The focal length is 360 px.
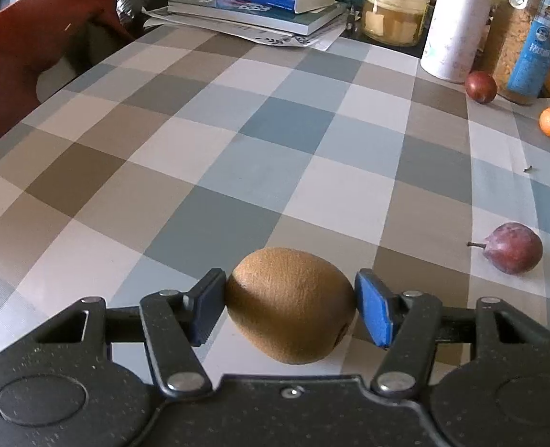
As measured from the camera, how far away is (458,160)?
0.28 metres

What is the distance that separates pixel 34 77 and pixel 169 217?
342 millimetres

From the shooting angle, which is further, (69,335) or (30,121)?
(30,121)

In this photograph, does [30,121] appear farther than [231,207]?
Yes

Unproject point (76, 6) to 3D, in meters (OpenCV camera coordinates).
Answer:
(-0.291, -0.300, 0.382)

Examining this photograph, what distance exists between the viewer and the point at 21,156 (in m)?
0.26

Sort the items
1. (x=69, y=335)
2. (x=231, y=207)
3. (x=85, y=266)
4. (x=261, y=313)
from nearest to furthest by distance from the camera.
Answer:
(x=69, y=335), (x=261, y=313), (x=85, y=266), (x=231, y=207)

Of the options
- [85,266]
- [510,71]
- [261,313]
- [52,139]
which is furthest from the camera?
[510,71]

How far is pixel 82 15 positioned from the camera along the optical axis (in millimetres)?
387

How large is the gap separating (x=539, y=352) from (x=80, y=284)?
21.8 cm

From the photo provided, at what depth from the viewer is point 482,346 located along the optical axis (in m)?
0.07

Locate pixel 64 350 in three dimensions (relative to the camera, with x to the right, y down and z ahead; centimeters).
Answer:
(-4.6, 2.9, 6.5)

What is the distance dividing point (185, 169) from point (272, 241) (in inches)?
3.52

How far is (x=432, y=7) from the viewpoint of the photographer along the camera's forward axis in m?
0.41

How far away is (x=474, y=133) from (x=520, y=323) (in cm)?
29.1

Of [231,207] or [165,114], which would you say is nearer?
[231,207]

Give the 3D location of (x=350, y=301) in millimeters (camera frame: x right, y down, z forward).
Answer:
(29, 31, 136)

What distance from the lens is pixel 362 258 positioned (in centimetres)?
21.2

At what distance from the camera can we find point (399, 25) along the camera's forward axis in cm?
39.5

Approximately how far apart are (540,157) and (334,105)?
225mm

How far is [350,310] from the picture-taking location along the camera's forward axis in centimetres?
13.7

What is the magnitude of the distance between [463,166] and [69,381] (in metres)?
0.30

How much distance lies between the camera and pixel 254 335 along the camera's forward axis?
135mm
